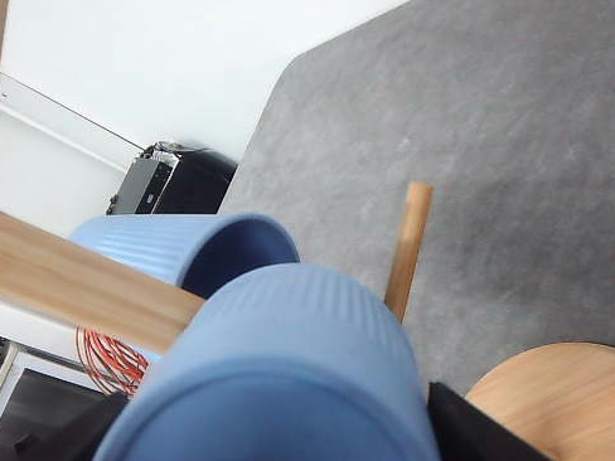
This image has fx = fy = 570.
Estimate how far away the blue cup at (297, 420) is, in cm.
9.7
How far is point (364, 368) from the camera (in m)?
0.098
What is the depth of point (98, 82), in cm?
163.9
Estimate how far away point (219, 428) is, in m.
0.093
